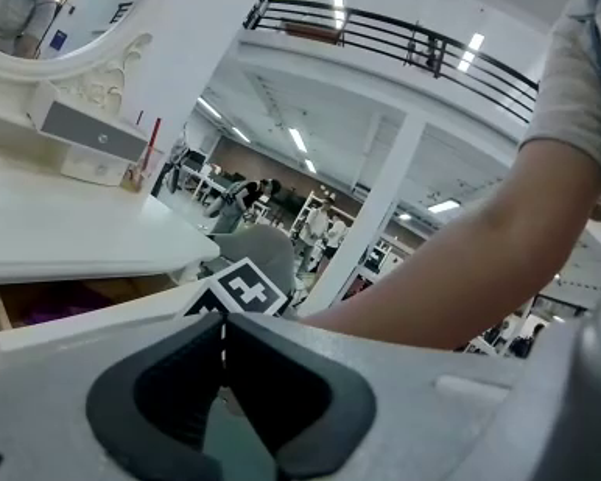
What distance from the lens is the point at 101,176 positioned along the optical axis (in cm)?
40.6

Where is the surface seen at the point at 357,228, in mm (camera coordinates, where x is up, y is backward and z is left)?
(121, -2521, -587)

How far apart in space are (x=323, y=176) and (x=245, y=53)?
2.762 m

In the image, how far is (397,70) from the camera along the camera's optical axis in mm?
2306

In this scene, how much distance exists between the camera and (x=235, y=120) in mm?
4072

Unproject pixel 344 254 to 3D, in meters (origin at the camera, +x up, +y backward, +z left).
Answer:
(-0.147, -2.551, -0.459)

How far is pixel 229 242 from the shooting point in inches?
48.92

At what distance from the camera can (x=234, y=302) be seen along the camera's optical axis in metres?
0.209

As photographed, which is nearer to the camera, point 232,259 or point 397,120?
point 232,259

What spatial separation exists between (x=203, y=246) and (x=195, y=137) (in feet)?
13.715

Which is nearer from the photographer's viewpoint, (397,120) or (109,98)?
(109,98)

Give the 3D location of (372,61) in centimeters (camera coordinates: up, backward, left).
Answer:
(199.1, -234.1, -97.2)

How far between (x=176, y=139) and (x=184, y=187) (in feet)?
11.673

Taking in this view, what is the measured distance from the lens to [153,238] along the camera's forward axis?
392mm

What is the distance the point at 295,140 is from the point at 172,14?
4.079 meters

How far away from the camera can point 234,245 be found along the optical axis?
1.257m

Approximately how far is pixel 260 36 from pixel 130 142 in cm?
335.5

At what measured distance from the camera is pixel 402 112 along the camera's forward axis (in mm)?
2465

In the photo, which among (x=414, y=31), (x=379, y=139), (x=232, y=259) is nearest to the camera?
(x=232, y=259)

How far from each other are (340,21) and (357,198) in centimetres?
316.3

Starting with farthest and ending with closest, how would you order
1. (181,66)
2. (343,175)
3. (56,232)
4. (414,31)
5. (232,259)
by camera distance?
(343,175) → (414,31) → (232,259) → (181,66) → (56,232)

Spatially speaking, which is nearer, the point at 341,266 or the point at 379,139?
the point at 341,266

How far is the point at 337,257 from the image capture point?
8.415 feet
